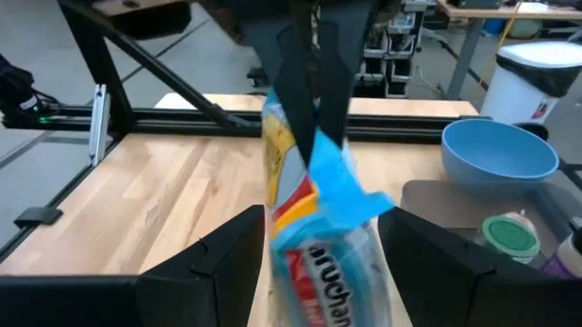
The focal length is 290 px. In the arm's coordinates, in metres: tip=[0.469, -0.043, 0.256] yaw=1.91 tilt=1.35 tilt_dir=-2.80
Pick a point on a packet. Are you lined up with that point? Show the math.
Packet: at (328, 266)
Going straight down, the gripper lands at: (321, 214)
Gap right in the image: about 0.001 m
Gap up in the image: about -0.024 m
Image right, in the arm's axes = (cos(yaw), sin(yaw)) = (cos(1.91), sin(1.91)) = (-0.333, 0.943)
Image up, in the arm's axes = (-sin(yaw), cos(yaw)) = (-0.943, -0.333)
Move = gap right * image right + gap up * image up = 0.001 * (-0.333, 0.943) + (-0.024) * (-0.943, -0.333) = (0.022, 0.009) m
New position = tip + move = (0.469, -0.043) + (0.022, 0.009) = (0.491, -0.034) m
Distance to move = sqrt(0.022^2 + 0.009^2) = 0.024 m
Lined up (within 0.02 m)? 0.024 >= 0.02, so no
